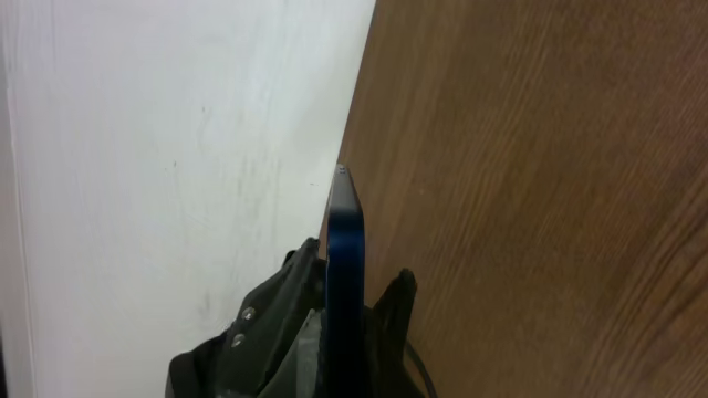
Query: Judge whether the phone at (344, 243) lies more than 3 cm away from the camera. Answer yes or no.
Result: Yes.
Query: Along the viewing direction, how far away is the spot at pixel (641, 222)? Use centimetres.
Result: 26.6 cm.
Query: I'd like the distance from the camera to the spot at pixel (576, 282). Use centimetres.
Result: 30.0 cm.
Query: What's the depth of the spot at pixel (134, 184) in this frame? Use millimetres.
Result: 397 mm.
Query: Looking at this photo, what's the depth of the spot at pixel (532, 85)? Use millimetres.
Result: 324 mm.
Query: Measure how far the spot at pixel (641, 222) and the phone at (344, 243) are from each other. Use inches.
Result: 11.4 in.
